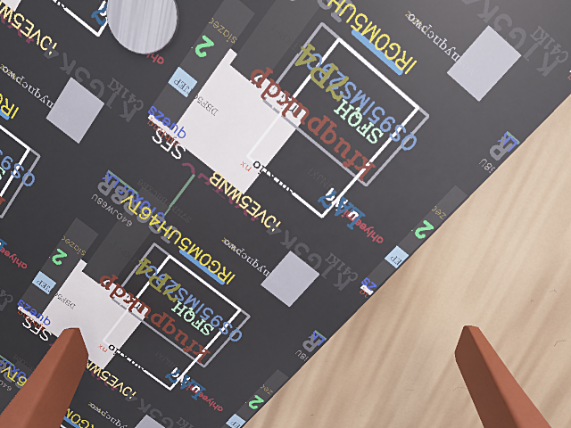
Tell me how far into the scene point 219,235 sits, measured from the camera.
Estimated at 0.122 m.

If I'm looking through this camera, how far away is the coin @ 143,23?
It's roughly 0.107 m from the lens.

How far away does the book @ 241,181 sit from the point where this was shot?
0.117 m.

